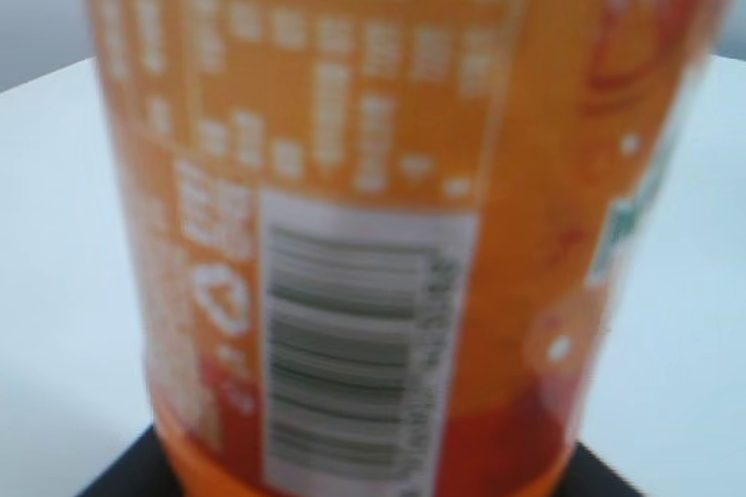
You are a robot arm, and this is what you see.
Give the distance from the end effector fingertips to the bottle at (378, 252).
0.076 metres.
